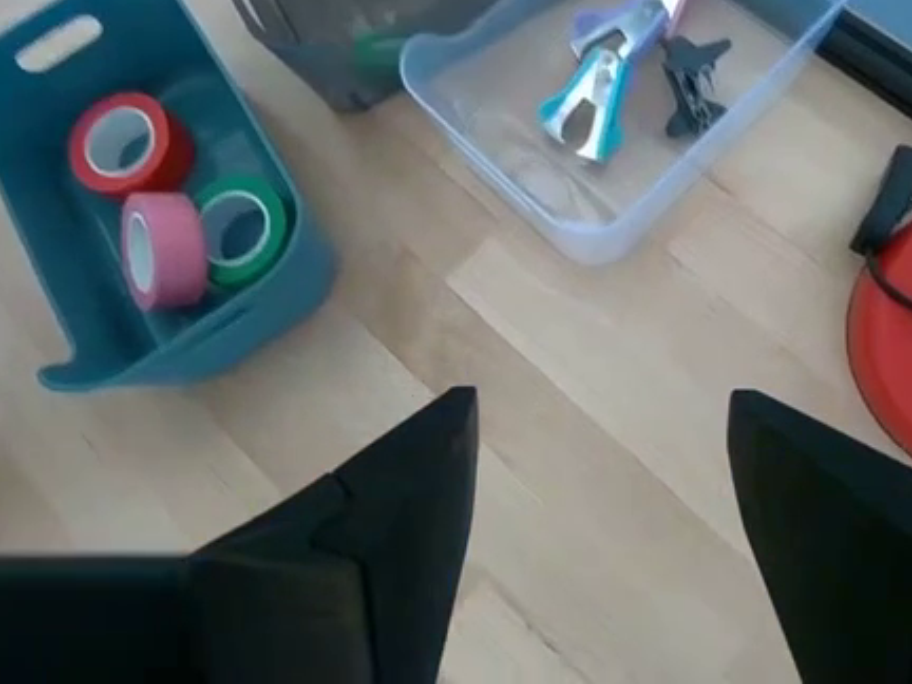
[INFO] the blue bin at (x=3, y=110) in-plane gripper correction: left by 31 centimetres and up by 2 centimetres
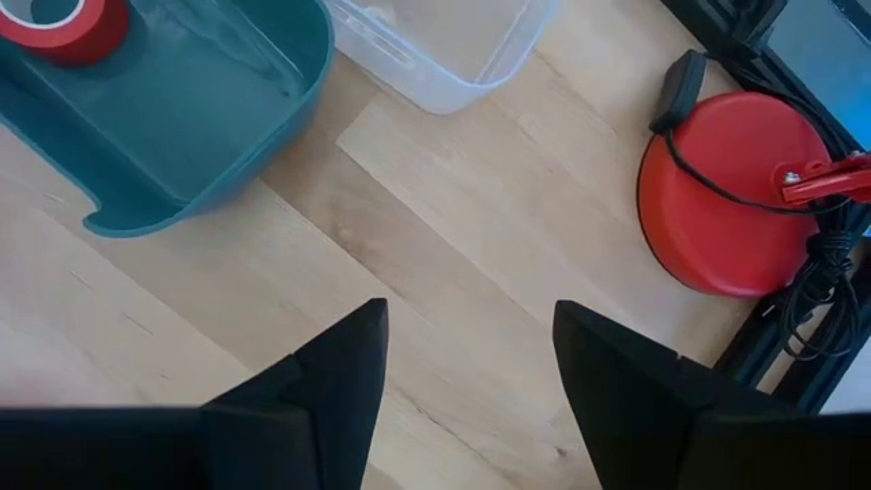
[INFO] the blue bin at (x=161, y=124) in-plane gripper correction: left by 17 centimetres and up by 3 centimetres
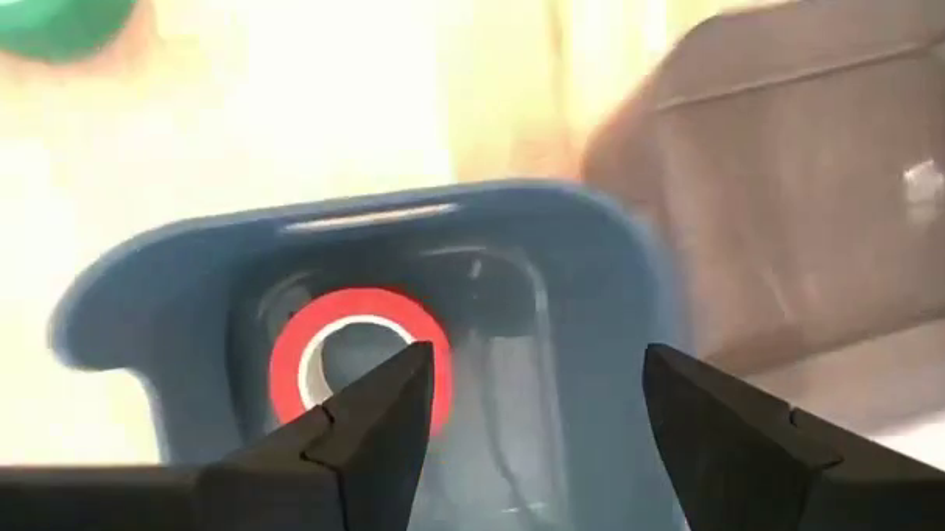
[INFO] the green tape roll at (x=53, y=30) in-plane gripper correction: left by 16 centimetres and up by 7 centimetres
